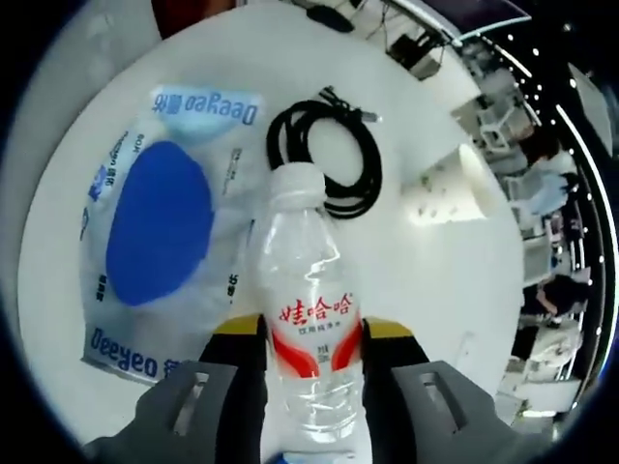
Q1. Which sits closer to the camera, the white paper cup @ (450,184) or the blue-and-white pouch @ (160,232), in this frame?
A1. The blue-and-white pouch.

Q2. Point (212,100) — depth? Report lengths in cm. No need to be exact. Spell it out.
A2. Eleven centimetres.

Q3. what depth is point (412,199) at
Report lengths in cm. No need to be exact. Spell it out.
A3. Nineteen centimetres.

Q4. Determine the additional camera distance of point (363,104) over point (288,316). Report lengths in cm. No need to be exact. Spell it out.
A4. Twelve centimetres.

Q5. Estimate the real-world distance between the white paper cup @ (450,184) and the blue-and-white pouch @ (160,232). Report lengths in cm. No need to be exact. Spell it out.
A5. Twenty-one centimetres.

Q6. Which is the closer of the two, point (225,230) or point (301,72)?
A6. Point (225,230).

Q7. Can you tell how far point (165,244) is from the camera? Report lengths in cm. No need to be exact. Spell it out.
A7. Ten centimetres.

